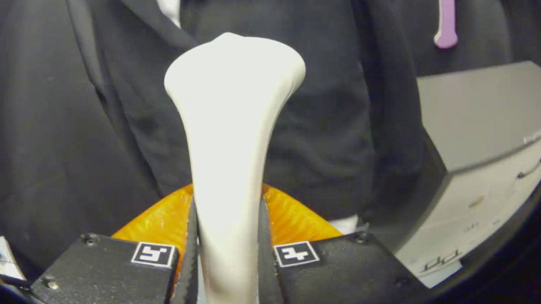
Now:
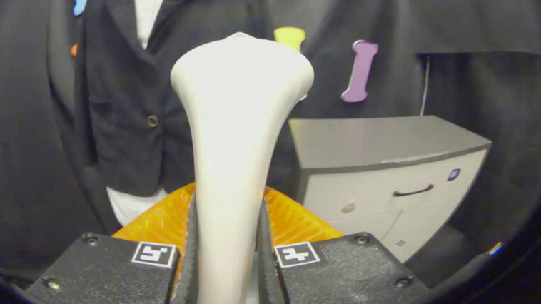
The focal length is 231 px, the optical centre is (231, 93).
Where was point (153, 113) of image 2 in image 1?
hidden
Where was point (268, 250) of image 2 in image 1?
on the gripper
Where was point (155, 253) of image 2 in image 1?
on the gripper
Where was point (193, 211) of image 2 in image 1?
on the gripper
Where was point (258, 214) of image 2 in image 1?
on the gripper
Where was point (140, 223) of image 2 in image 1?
on the gripper
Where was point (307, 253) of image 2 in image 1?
on the gripper
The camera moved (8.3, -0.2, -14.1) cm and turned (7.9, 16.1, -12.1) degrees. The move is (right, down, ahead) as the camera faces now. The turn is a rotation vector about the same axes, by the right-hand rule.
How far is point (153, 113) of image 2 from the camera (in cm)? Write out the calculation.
Match in image 1: hidden, so can't triangulate
Estimated depth ≈ 38.6 cm
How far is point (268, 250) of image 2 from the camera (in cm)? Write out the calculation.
Match in image 1: it moves with the camera, so can't triangulate
Estimated depth ≈ 6.7 cm
